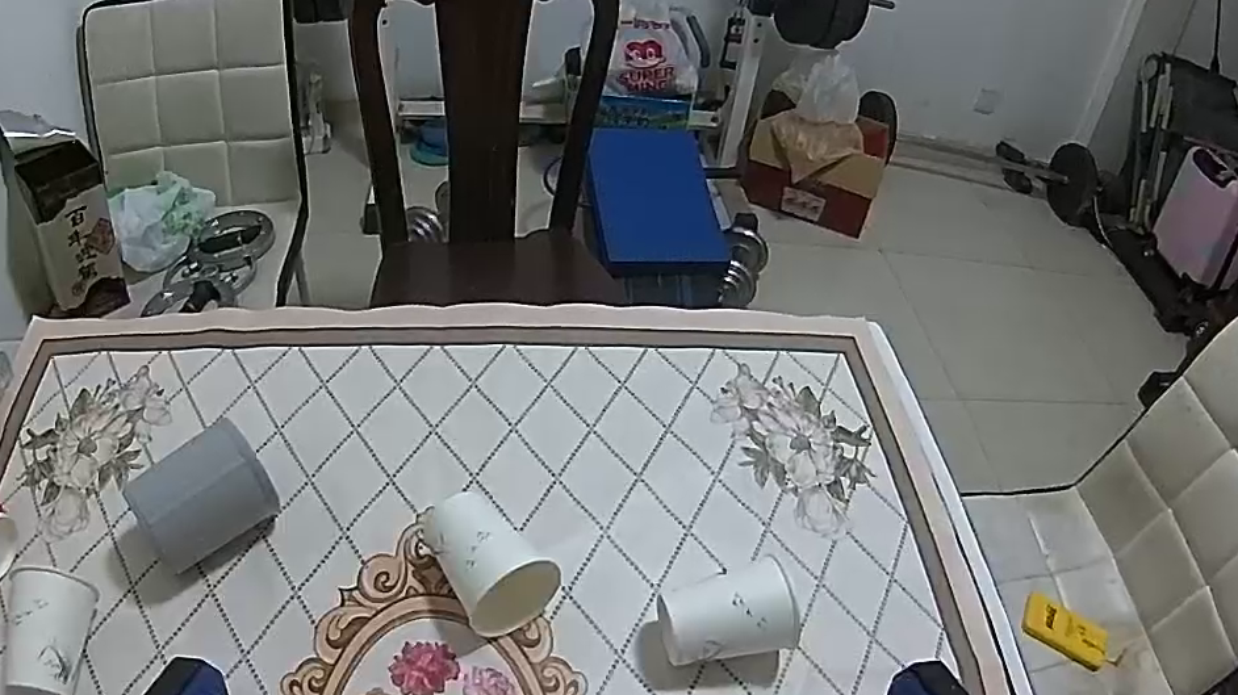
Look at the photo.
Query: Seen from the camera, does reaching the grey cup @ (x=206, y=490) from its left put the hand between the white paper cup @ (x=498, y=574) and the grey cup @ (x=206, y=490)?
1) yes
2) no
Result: 2
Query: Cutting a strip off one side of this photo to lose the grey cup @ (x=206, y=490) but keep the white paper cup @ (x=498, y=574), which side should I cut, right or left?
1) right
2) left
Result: 2
